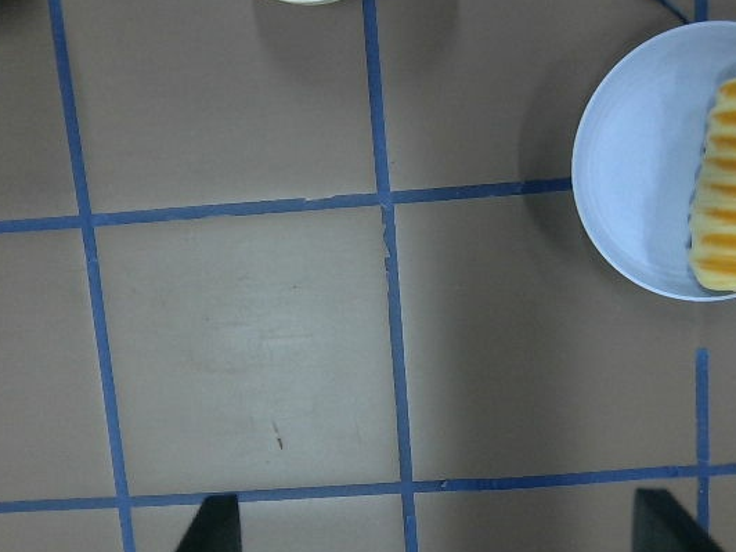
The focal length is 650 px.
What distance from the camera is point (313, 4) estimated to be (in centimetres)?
47.3

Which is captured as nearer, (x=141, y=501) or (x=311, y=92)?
(x=311, y=92)

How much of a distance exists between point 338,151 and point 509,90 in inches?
5.36

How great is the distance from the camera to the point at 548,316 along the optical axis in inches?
20.15

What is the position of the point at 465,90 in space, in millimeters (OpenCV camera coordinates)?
(73, -138, 479)

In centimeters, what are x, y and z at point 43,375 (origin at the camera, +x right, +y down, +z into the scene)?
(-27.3, 8.4, 55.4)

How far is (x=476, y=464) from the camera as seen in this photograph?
21.36 inches

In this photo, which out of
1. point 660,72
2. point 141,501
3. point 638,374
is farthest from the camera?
point 141,501

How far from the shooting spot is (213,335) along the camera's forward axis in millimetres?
535

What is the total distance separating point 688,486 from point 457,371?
0.22 m

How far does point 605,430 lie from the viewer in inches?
20.79

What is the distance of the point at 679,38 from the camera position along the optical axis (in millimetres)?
454

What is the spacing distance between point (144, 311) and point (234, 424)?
0.392 feet

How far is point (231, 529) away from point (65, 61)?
46.5 cm

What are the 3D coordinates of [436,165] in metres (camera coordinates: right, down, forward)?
(0.052, -0.085, 0.493)

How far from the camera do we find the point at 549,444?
534mm

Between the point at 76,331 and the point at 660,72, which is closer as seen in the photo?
the point at 660,72

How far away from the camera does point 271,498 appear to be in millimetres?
562

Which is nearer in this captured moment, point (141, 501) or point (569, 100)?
point (569, 100)

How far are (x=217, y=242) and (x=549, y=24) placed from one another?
301mm

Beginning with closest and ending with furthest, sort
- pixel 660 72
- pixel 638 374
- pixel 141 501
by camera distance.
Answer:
pixel 660 72
pixel 638 374
pixel 141 501

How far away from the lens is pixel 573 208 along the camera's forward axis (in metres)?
0.49

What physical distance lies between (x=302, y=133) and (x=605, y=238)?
0.24 metres
